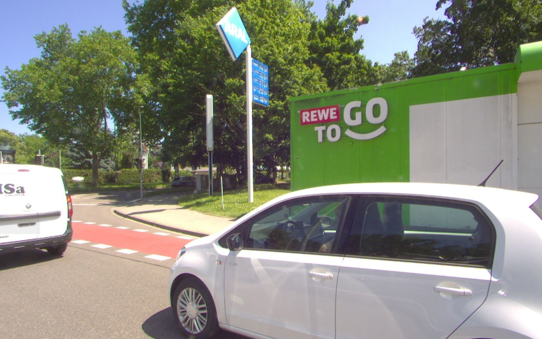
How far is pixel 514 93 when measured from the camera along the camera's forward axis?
7191 millimetres

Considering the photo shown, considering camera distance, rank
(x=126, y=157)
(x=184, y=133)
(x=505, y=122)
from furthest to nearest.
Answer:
(x=126, y=157)
(x=184, y=133)
(x=505, y=122)

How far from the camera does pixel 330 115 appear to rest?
9.49 m

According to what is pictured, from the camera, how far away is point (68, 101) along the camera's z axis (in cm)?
3601

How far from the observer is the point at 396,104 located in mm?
8566

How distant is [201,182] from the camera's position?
2561 centimetres

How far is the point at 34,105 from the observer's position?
37.1 m

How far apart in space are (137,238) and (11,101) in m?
36.4

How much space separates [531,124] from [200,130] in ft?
64.2

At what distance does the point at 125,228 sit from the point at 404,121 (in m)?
8.72

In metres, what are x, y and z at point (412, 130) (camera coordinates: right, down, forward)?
(3.71, -0.99, 8.35)

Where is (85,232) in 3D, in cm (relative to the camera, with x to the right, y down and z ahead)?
(-535, 175, 920)

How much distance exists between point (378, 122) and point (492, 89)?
2646mm

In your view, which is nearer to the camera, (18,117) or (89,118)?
(89,118)

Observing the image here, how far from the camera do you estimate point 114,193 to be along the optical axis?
1213 inches

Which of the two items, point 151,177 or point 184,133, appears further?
point 151,177

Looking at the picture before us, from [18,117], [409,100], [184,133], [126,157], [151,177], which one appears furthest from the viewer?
[126,157]

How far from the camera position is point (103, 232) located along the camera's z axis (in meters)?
9.32

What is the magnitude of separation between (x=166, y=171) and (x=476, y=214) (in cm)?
6767

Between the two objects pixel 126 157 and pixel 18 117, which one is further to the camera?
pixel 126 157

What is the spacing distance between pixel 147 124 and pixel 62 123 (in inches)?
416

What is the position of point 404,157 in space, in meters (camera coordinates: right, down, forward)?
(3.57, -0.31, 8.42)

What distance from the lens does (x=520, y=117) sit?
23.9ft
